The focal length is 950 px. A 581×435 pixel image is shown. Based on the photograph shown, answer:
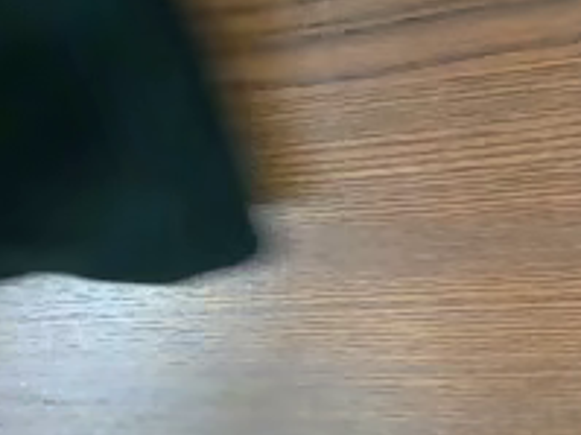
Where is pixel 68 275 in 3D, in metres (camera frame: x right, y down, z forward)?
(-0.064, 0.017, 0.293)

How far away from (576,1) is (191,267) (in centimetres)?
13.4

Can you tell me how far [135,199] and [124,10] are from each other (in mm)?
55

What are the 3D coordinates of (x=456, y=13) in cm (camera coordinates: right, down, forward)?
(3.5, -4.3, 19.3)

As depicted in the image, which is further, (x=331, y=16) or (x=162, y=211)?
(x=162, y=211)

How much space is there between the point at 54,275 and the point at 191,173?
2.91 inches

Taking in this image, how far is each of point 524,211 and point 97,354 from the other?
0.512 ft

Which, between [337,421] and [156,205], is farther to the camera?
[337,421]

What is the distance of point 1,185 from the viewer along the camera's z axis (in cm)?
26.1

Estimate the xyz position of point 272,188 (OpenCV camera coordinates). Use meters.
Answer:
(-0.004, -0.008, 0.244)

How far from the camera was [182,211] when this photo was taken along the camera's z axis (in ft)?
0.83

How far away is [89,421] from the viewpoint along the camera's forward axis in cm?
34.6

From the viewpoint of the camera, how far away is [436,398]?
0.917 feet

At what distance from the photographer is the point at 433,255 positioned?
242 mm

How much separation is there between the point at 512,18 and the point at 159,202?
4.21 inches

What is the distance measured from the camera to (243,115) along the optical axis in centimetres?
23.1

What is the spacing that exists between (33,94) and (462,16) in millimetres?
107

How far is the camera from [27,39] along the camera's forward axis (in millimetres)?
227

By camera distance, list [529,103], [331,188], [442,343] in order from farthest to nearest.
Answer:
[442,343], [331,188], [529,103]

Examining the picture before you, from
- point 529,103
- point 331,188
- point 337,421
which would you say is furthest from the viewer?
point 337,421

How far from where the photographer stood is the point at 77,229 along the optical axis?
267 millimetres

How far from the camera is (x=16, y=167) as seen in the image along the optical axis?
0.838 feet

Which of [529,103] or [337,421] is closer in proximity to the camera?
[529,103]
